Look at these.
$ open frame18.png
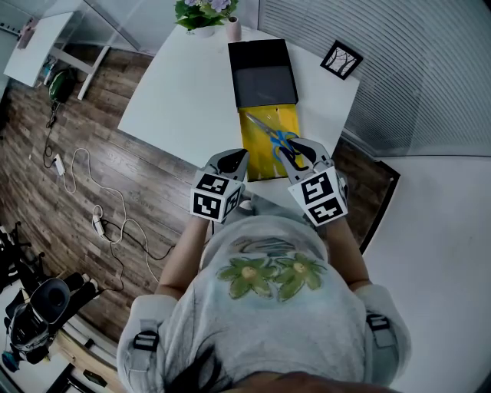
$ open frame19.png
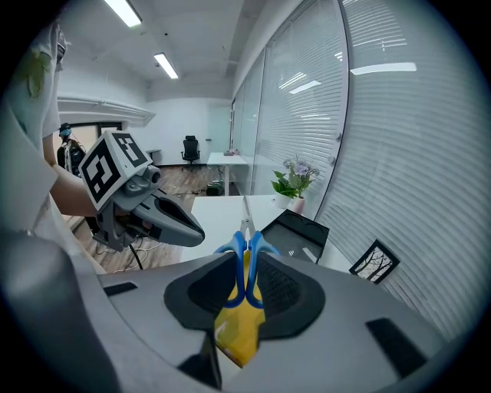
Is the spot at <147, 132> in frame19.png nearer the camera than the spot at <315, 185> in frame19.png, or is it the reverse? The spot at <315, 185> in frame19.png
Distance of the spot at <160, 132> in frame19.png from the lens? Approx. 3.37 m
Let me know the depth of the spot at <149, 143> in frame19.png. Approx. 3.43 m
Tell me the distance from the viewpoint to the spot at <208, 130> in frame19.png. Approx. 3.79 m
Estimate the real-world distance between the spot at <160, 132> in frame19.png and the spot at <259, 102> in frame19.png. Approx. 4.16 m
